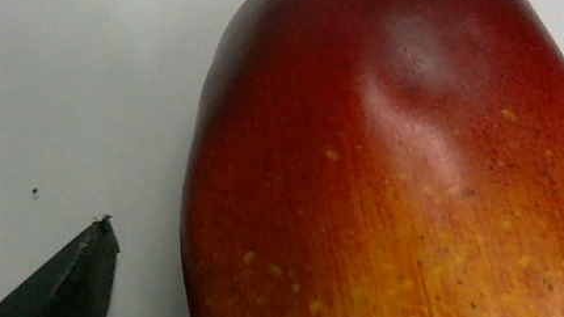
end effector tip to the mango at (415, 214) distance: 0.04 metres
